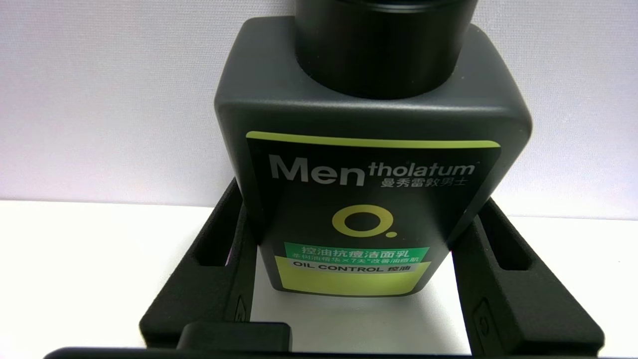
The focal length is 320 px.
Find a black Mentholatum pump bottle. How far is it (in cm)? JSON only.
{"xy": [373, 115], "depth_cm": 6.2}
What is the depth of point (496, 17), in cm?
9.6
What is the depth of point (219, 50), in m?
0.103
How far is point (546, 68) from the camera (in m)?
0.107
